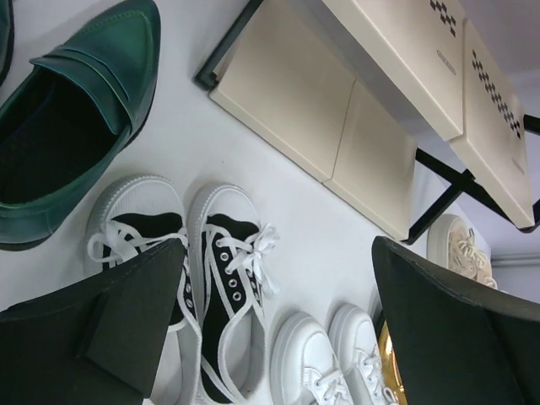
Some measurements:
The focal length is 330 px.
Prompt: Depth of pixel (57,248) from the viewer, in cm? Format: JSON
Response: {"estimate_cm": 31.0}

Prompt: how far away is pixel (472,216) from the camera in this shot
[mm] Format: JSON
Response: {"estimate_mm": 904}

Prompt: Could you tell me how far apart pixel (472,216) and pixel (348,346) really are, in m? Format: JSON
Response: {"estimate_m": 0.640}

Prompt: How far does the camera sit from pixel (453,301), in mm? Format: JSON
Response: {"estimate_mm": 80}

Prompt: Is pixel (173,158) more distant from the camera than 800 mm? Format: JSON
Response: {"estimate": false}

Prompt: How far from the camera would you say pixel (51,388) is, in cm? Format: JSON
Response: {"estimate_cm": 6.8}

